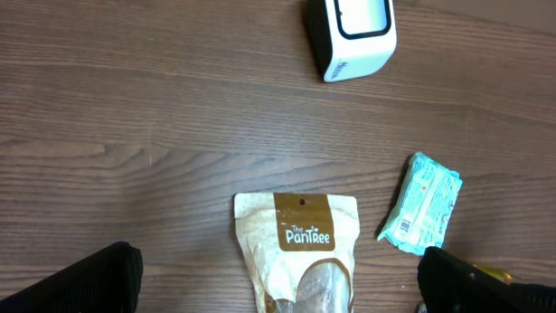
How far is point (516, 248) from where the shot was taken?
16.45 inches

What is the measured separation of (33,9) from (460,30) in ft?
1.901

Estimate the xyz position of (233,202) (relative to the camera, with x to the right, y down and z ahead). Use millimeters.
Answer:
(-51, 52, 335)

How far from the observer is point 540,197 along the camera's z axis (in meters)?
0.444

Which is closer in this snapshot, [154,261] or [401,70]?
[154,261]

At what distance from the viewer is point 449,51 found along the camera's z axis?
0.451 meters

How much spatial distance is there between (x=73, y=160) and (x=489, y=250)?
53.4 cm

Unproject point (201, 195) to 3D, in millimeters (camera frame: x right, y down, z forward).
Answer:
(-86, 44, 327)

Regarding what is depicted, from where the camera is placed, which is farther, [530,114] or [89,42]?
[530,114]

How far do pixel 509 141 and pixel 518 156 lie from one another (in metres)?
0.026

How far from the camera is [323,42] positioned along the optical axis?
0.351m

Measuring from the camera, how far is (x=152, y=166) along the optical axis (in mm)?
320

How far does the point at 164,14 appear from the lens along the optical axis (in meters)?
0.354

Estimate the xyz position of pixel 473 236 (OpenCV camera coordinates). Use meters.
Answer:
(0.271, 0.111, 0.404)

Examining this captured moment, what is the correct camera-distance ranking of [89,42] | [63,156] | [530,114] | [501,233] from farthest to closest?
[530,114] > [501,233] > [89,42] > [63,156]

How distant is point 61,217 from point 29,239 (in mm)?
33

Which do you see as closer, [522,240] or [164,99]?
[164,99]

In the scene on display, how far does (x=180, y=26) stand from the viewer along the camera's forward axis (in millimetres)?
356

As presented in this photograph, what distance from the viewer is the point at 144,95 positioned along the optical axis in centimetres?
33.2

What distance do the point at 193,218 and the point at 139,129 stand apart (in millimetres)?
114

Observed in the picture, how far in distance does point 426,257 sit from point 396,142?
33.2 centimetres

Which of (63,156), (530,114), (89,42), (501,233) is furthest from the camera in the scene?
(530,114)

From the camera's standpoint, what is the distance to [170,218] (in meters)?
0.316
